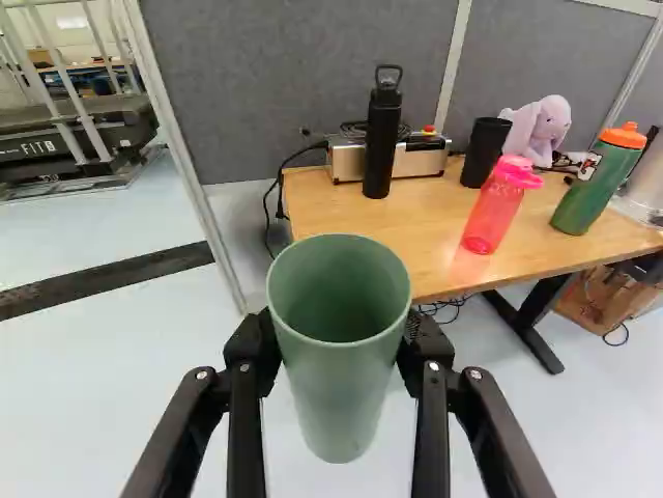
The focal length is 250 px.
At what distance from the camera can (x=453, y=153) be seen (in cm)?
94.1

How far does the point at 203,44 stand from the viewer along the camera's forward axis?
0.612 meters

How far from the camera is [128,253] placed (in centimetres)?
151.7

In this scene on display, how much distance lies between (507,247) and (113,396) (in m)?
1.338

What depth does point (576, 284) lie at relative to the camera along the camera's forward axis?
45.36 inches

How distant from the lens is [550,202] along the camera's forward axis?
646 millimetres

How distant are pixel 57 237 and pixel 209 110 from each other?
1857 millimetres

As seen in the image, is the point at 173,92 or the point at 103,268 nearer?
the point at 173,92

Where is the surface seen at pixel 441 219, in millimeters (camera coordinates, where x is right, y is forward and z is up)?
(236, 578, 93)

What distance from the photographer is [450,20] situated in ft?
2.293

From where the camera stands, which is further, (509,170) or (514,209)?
(514,209)

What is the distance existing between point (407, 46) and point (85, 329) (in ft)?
5.576

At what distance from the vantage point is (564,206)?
0.524 meters

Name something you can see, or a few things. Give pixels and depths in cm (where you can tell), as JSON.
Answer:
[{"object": "metal box", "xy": [420, 157], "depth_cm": 71.3}, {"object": "pink bottle", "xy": [496, 206], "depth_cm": 42.0}, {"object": "black cup", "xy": [484, 150], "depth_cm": 63.8}, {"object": "table", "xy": [420, 227], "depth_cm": 55.4}, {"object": "black bottle", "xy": [382, 134], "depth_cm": 56.3}, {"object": "upright green cup", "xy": [342, 389]}]

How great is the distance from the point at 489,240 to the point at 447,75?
654mm

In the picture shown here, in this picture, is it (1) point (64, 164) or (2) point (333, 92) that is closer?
(2) point (333, 92)

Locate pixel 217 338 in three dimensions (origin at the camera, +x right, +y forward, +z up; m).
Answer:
(-0.531, 1.057, -0.340)

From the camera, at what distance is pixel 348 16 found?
0.648 m
